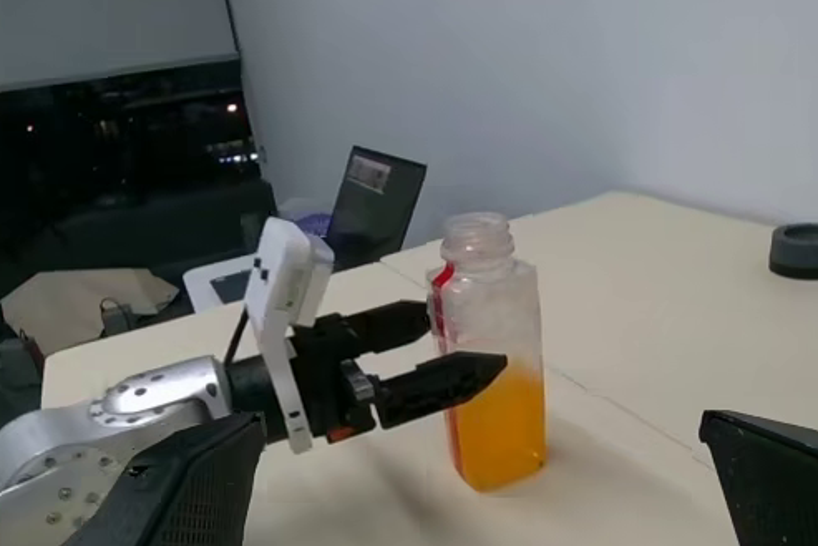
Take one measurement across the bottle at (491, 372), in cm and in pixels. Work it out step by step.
Actual size ≈ 16.1 cm
Endpoints: (476, 215), (502, 487)
Size in pixels = √((502 - 476)² + (487 - 215)²) = 273 px
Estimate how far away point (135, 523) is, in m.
0.066
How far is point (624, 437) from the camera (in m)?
0.418
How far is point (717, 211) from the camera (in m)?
0.767
